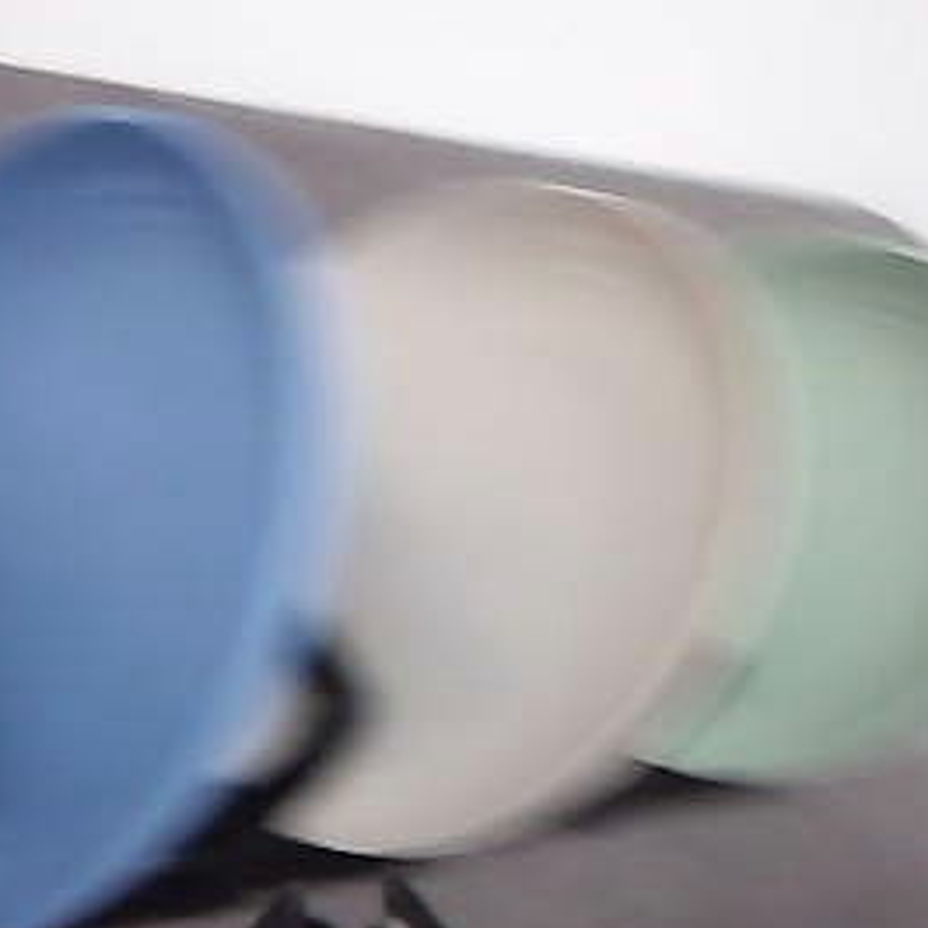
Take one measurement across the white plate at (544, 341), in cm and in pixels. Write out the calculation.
Real size ≈ 19.4 cm
Edges: (504, 836), (559, 187)
Size in pixels = √((559 - 504)² + (836 - 187)²) = 651 px
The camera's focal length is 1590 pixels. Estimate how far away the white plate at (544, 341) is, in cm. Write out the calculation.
Distance from the camera = focal length · real size / size in pixels = 1590 · 19.4 / 651 = 47.4 cm
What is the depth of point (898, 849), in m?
0.600
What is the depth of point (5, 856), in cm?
37.7
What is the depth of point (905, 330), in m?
0.573
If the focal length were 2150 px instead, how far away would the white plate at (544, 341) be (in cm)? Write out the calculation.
Distance from the camera = focal length · real size / size in pixels = 2150 · 19.4 / 651 = 64.1 cm
